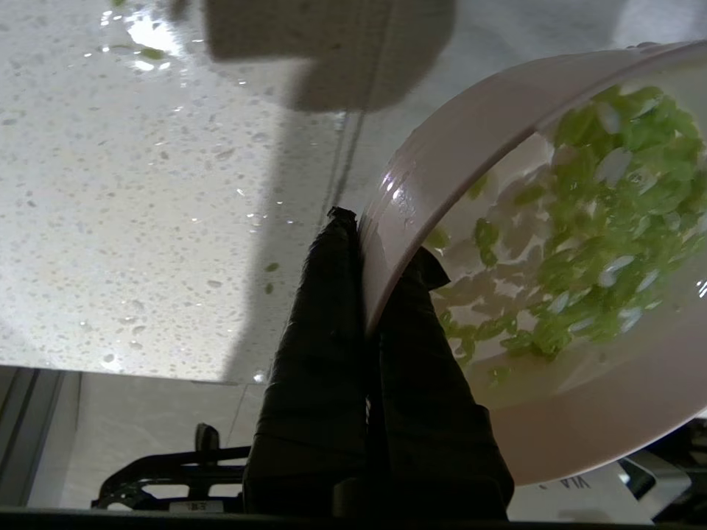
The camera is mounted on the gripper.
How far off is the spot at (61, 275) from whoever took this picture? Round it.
25 centimeters
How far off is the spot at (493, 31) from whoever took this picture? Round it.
24 centimeters
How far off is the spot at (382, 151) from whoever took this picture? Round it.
26 centimeters
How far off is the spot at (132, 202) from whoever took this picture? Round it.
24 centimeters
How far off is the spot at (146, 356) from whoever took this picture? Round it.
31 centimeters
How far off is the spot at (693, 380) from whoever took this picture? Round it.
16 centimeters
